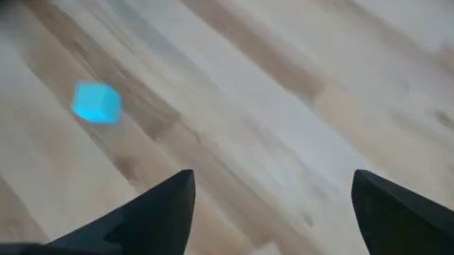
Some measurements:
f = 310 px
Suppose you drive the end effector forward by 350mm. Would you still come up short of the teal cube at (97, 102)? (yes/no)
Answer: no
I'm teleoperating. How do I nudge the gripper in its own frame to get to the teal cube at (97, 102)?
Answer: 152mm left, 22mm down, 189mm forward
